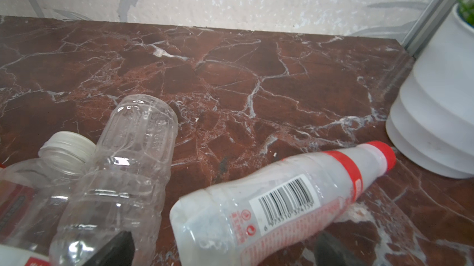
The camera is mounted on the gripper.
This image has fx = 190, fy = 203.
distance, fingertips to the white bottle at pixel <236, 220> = 1.7 centimetres
